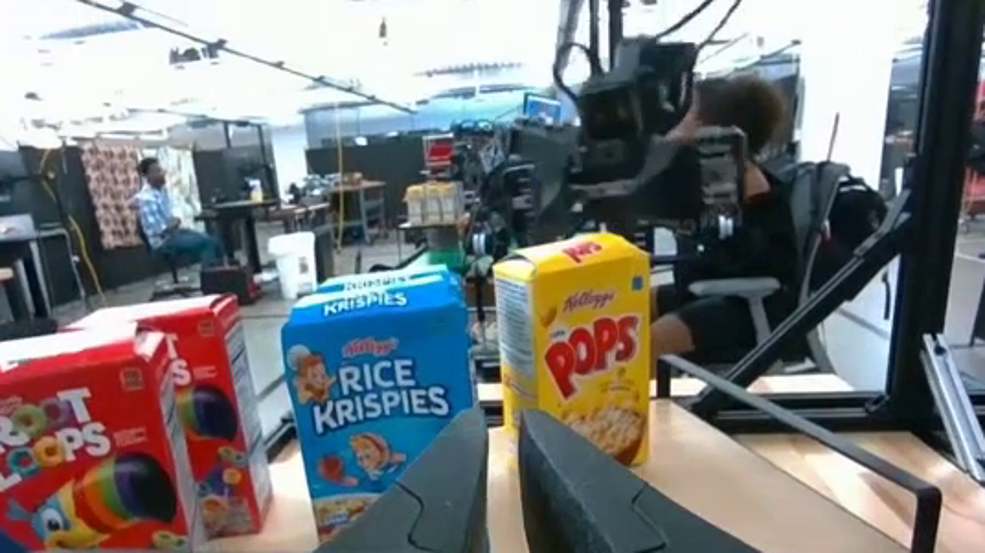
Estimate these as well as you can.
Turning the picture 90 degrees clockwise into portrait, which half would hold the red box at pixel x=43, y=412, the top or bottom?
Top

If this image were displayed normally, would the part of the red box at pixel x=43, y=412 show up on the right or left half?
Left

